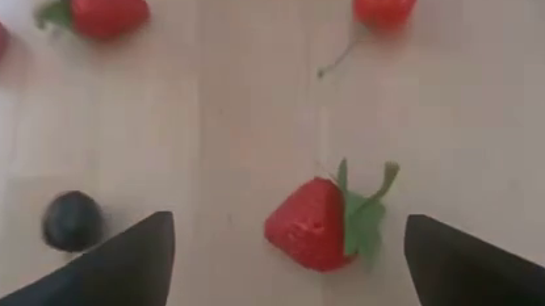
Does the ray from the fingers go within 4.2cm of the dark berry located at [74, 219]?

no

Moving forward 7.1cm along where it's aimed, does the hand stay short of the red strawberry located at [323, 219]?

no

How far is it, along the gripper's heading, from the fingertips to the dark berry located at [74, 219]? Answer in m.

Looks like 0.052m.

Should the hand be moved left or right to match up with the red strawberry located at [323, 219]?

Right, no doubt.

